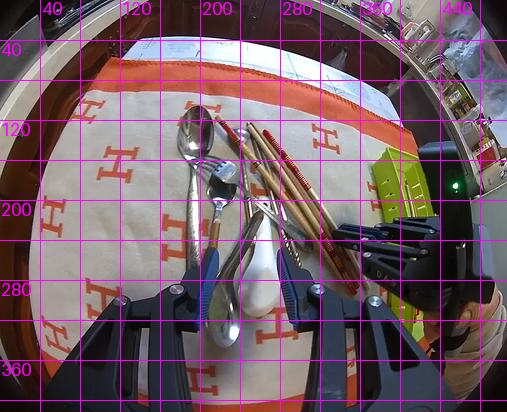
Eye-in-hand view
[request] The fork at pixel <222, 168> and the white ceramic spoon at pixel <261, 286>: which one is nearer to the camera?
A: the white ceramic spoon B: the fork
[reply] A
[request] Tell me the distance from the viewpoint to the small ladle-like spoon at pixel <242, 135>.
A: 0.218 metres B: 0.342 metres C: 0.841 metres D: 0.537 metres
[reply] A
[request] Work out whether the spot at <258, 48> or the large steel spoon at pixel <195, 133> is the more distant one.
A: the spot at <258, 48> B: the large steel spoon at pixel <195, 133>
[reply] A
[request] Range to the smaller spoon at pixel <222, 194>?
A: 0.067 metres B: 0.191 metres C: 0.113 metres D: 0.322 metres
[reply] B
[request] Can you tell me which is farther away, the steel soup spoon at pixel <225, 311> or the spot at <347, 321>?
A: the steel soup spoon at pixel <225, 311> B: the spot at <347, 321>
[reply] A
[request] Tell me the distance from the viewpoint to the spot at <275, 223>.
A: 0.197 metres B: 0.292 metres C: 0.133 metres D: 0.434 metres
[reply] A
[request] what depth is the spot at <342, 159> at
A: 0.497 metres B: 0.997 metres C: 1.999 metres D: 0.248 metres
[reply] D
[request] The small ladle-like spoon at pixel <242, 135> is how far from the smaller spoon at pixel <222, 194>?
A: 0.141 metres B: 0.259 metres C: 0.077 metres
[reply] C
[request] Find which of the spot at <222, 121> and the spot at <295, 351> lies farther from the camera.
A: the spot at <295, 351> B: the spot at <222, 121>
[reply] B
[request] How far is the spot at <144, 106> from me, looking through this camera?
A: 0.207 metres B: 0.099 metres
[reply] A
